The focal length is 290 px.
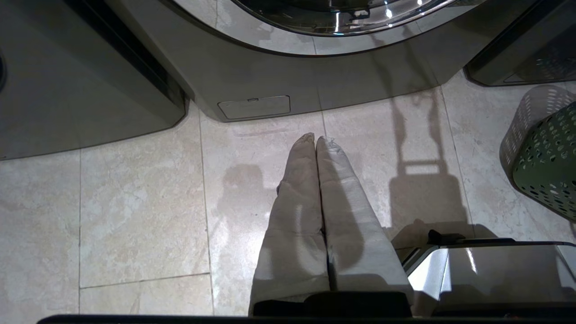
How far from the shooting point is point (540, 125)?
28.44 inches

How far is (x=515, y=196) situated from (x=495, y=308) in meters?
0.40

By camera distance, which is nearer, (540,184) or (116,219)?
(540,184)

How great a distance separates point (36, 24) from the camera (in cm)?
37.4

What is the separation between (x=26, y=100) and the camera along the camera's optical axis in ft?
1.70

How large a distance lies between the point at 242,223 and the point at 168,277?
0.23 m

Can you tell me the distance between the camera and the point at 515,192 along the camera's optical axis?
74.5 centimetres

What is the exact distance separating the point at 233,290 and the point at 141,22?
0.61 meters

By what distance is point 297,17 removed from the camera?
0.41m

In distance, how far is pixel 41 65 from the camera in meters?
0.44

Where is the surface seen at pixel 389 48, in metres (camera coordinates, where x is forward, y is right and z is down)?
(0.533, 0.185, -0.212)

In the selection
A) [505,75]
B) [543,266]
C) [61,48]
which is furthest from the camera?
[505,75]

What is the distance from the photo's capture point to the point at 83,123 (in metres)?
0.65

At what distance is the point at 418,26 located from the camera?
18.00 inches

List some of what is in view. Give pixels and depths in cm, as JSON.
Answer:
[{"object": "basket", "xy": [544, 166], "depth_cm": 63.6}]

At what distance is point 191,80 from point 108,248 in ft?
1.70

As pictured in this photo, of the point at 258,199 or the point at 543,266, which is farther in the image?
the point at 258,199

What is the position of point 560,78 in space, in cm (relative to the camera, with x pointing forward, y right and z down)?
(75.6, 70.4, -22.4)
